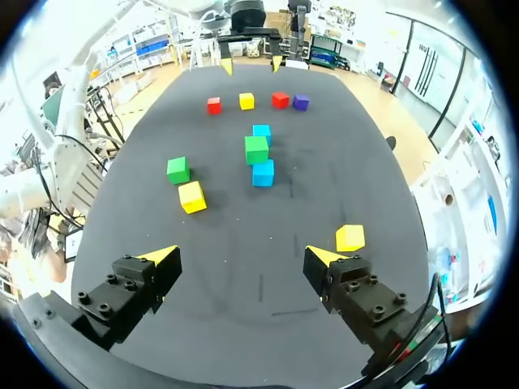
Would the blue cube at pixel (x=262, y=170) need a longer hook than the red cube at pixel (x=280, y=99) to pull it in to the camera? no
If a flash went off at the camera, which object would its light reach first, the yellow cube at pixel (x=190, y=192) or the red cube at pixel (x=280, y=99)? the yellow cube
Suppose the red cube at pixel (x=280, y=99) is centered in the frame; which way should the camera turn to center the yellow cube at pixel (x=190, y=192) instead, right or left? left
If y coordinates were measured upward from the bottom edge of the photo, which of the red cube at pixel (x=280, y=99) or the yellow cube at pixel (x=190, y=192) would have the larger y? the red cube
